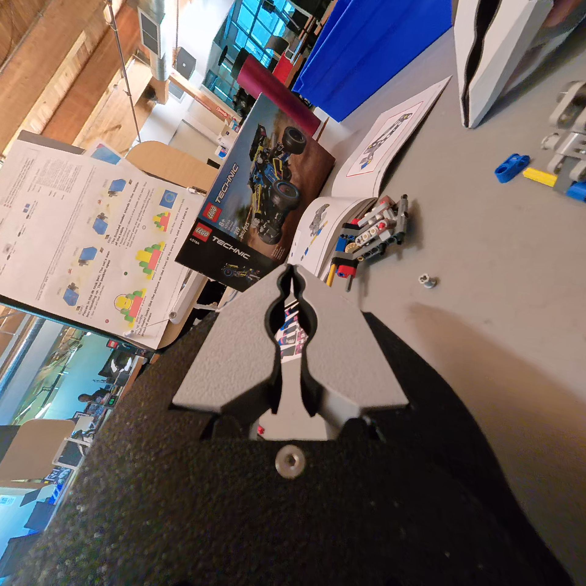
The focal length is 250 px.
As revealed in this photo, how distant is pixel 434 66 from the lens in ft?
0.900

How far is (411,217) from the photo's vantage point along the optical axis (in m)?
0.202

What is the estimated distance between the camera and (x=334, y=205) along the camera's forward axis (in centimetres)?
28.2

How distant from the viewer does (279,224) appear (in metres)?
0.377

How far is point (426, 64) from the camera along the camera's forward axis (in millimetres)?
292

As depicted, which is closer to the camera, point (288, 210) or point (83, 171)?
point (288, 210)

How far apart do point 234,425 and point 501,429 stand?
0.115m

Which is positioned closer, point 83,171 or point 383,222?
point 383,222

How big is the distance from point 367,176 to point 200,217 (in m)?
0.219

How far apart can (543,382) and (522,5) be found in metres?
0.197

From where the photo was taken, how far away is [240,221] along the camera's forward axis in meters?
0.355

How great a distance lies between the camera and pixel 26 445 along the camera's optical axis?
1359mm

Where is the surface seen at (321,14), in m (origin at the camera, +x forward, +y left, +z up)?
(2.666, -0.309, 3.023)

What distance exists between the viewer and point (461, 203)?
0.552 feet

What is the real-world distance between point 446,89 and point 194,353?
324 mm

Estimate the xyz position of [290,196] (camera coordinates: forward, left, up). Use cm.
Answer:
(37.4, 0.3, 14.7)

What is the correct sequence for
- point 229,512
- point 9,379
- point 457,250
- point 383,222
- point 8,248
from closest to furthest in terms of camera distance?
point 229,512 → point 457,250 → point 383,222 → point 8,248 → point 9,379

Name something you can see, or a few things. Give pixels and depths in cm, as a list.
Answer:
- printed sheet [79, 234]: 43.5 cm
